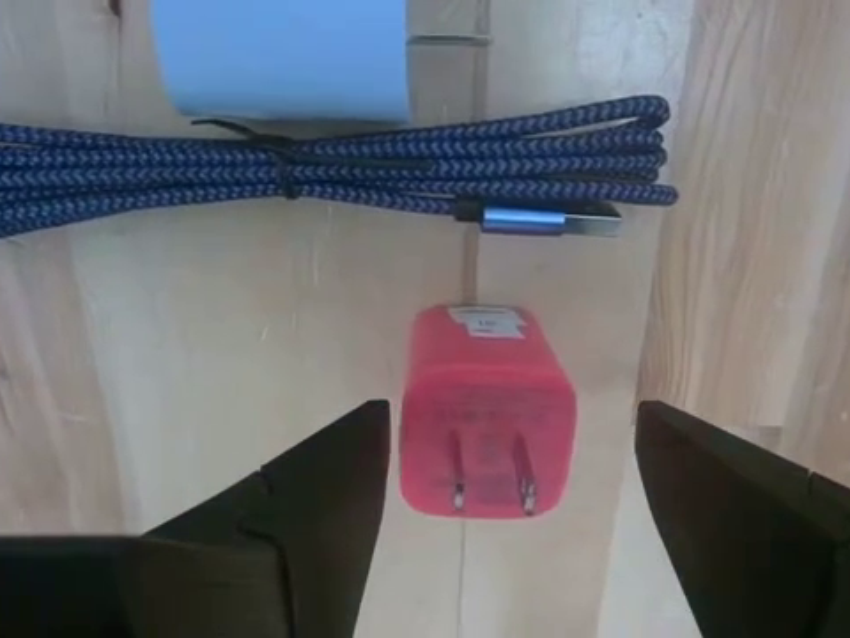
right or left: where does the small pink-red plug block near (489, 417) have to go to get to the pale blue-grey block near (284, 52)?
(a) right (b) left
(b) left
Does the small pink-red plug block near (489, 417) stay within the width that fits between gripper fingers opened to 0.08m?
(a) Yes (b) No
(a) Yes
To get to the pale blue-grey block near (284, 52), does the small pink-red plug block near (489, 417) need to travel up or down in the frame?
(a) up (b) down
(a) up
